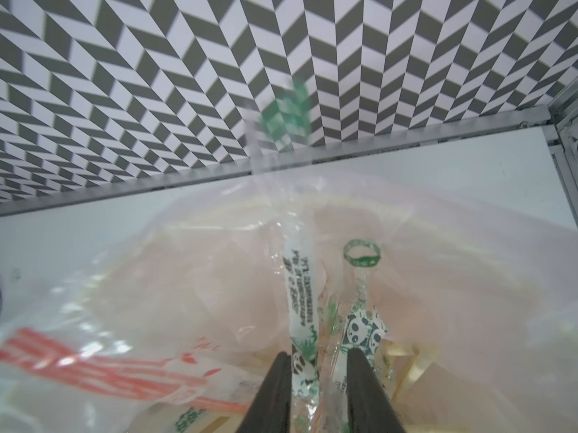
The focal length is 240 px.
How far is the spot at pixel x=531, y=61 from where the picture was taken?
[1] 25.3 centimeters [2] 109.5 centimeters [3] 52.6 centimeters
1
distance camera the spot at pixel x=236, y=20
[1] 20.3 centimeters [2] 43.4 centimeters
1
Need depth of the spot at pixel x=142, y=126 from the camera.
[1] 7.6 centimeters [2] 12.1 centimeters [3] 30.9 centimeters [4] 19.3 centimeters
3
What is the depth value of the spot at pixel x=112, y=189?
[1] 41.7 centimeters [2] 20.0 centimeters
1
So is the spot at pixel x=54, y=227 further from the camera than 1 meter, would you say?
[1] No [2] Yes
1
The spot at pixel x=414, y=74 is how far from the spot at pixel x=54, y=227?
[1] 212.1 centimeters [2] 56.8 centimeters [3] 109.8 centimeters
2
